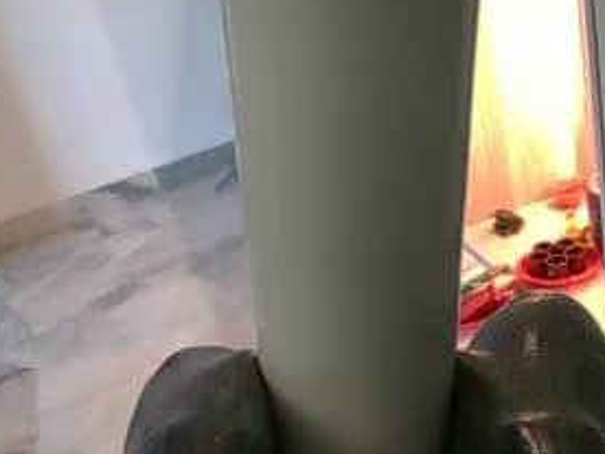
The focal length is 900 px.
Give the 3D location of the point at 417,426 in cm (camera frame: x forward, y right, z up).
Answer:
(8.8, 1.1, -2.0)

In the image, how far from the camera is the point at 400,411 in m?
0.086

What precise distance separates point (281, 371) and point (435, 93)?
0.030m

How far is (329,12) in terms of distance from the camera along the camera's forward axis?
7.0cm

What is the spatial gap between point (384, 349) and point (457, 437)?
0.014 meters

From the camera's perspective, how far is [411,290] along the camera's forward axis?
8.1 cm

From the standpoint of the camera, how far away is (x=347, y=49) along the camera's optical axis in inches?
2.79

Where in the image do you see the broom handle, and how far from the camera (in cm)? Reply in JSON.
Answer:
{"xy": [351, 255], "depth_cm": 7.9}

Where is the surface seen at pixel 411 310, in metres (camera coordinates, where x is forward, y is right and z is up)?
(0.082, 0.010, -0.008)

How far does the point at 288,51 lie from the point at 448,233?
0.022 meters

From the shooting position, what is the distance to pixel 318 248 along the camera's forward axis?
0.079 m

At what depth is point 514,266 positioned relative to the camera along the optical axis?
165.6 centimetres

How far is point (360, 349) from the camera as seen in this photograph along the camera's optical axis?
0.082m

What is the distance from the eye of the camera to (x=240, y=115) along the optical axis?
0.080 meters
